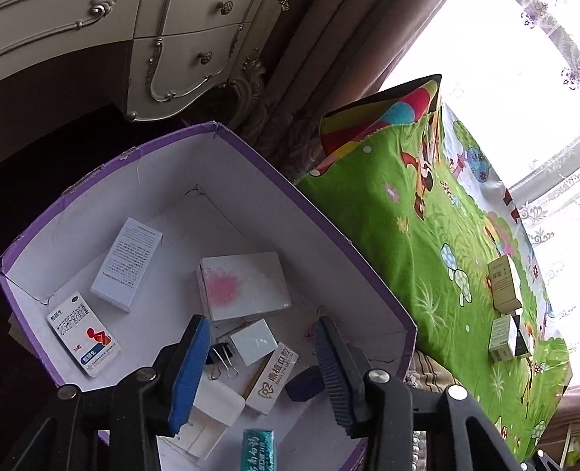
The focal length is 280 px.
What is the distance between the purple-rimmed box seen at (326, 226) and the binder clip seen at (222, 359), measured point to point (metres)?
0.168 m
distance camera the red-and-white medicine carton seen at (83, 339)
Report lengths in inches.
6.9 in
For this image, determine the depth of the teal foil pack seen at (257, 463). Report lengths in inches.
7.2 in
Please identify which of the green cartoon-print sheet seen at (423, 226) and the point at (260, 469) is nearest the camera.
the point at (260, 469)
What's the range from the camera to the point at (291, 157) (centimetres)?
79.5 cm
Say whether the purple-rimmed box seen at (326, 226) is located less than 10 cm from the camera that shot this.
nope
